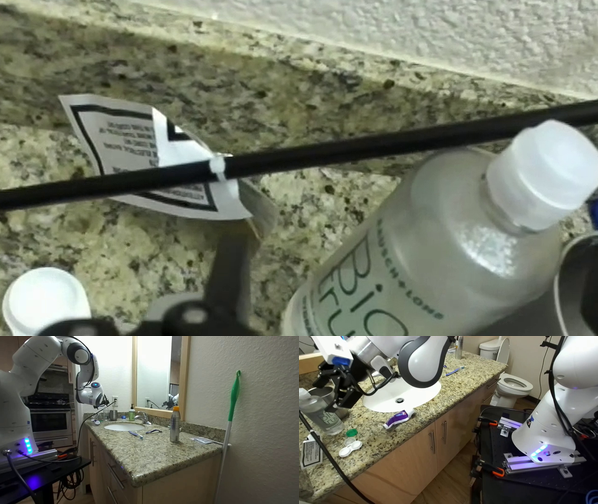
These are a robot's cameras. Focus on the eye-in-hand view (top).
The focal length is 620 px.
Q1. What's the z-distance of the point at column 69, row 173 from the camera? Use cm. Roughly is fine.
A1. 30 cm

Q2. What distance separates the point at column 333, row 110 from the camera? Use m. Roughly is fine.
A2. 0.32 m

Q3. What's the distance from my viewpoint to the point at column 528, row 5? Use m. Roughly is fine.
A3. 0.29 m

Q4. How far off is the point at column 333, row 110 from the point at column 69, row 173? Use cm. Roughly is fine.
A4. 13 cm

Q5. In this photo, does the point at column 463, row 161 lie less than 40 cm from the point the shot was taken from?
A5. yep

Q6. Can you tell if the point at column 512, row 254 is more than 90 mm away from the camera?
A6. yep

